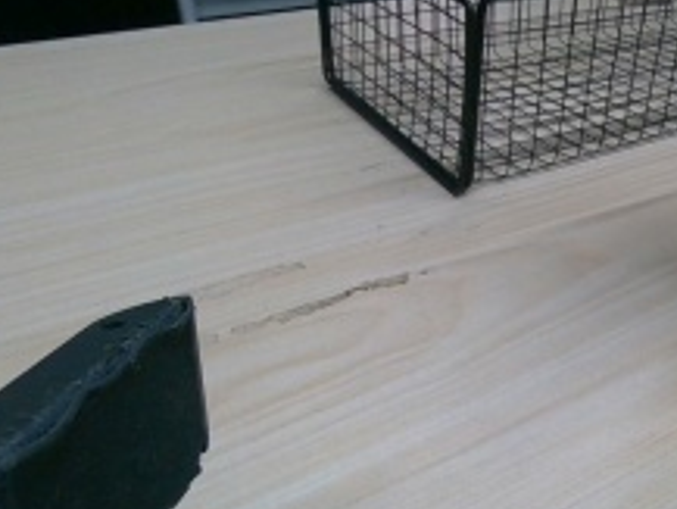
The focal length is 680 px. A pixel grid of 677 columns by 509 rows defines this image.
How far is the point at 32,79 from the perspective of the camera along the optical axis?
0.418 meters

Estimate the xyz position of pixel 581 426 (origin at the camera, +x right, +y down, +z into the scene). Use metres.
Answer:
(0.066, 0.047, 0.175)

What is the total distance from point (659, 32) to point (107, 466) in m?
0.499

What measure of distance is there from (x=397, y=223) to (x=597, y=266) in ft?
0.260

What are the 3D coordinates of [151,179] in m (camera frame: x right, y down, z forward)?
(-0.077, -0.032, 0.311)

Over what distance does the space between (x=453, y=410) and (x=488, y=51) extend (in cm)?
31.7

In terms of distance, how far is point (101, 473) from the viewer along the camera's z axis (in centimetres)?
7.1

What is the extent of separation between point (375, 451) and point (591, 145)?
20.7cm

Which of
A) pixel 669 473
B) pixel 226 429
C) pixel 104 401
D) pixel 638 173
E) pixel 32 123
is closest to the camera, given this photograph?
pixel 104 401

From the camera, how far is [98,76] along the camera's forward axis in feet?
1.373

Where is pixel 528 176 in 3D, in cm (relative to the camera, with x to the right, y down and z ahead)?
(8.5, -3.5, 29.4)

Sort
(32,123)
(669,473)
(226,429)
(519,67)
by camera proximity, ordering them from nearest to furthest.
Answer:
1. (669,473)
2. (226,429)
3. (32,123)
4. (519,67)

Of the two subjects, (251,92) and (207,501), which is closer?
(207,501)

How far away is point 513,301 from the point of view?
8.78 inches

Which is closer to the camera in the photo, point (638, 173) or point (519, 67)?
point (638, 173)

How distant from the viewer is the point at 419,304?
225 mm

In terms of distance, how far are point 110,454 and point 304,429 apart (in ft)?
0.388

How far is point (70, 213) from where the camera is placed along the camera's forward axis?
292 millimetres

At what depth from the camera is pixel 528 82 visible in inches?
15.34

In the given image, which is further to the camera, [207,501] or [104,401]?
[207,501]

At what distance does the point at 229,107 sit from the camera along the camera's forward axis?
1.222ft

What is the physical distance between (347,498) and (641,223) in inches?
6.47

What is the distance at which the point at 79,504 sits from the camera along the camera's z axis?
0.223 feet
